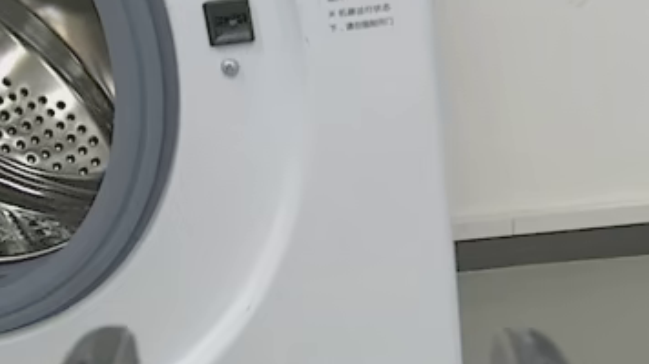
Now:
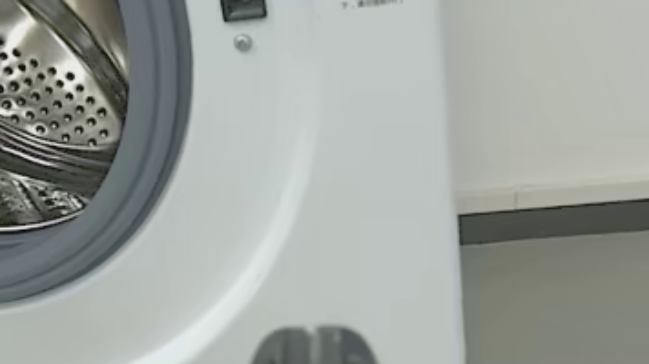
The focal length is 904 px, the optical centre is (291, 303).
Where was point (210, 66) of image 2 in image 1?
[197, 91]
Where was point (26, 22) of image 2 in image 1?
[16, 51]
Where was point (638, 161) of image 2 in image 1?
[637, 184]
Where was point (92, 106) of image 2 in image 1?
[83, 135]
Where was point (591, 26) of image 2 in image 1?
[586, 50]
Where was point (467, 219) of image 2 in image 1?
[463, 245]
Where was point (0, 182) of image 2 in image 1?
out of view
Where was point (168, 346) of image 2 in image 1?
out of view
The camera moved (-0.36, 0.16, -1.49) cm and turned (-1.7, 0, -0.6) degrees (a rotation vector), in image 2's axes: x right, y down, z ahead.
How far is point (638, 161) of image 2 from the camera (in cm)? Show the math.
Match in image 1: (637, 184)
Lens distortion: small
Corrected for the turn = (637, 184) rotated by (1.7, 0, 0.6) degrees = (640, 160)
Parallax in x = 640 - 638 = 2 px, too small to triangulate
Depth: about 107.3 cm
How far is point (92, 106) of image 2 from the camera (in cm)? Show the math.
Match in image 1: (83, 135)
Lens distortion: small
Corrected for the turn = (83, 135) rotated by (1.7, 0, 0.6) degrees = (84, 105)
Parallax in x = 84 - 92 = -8 px, too small to triangulate
Depth: about 88.7 cm
